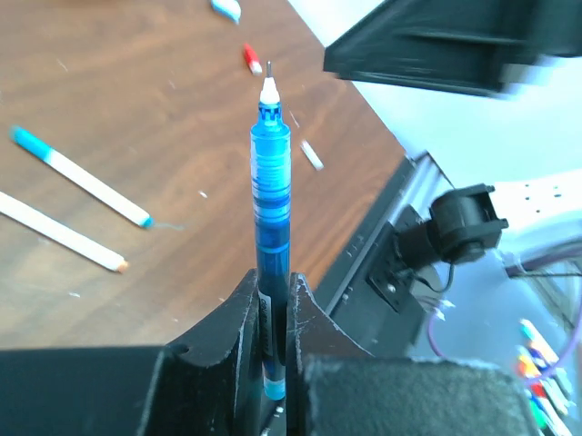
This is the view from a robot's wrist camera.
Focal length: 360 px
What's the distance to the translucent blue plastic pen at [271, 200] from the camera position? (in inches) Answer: Maybe 3.6 in.
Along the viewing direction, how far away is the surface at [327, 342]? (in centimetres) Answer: Close to 7.8 cm.
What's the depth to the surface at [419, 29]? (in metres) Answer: Approximately 0.162 m.
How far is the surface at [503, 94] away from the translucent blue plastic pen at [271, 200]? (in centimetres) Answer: I get 14.5 cm.
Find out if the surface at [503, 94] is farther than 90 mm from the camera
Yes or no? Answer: Yes.
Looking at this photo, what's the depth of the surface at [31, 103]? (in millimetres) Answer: 300 mm or so.
